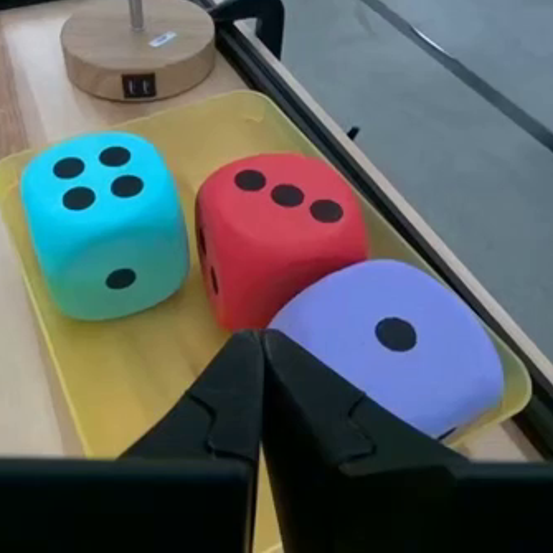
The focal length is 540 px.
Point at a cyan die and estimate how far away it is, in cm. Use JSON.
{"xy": [104, 222], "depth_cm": 26.8}
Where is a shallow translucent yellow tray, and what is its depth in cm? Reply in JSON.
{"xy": [98, 378], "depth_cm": 30.2}
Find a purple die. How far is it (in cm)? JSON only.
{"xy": [395, 355], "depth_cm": 22.0}
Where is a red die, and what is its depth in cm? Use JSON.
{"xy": [276, 235], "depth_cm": 26.2}
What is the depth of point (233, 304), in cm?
28.2
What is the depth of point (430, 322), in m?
0.229
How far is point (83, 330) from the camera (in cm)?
32.1
